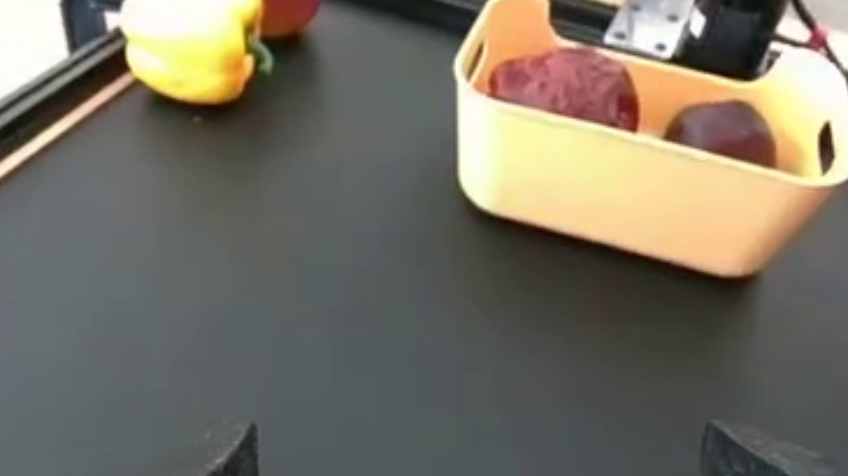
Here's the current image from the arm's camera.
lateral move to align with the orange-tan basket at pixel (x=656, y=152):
10.6 centimetres right
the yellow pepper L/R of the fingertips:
left
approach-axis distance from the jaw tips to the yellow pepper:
37.1 centimetres
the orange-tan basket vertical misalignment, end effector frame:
0.8 centimetres up
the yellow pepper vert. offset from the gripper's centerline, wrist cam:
6.3 centimetres up
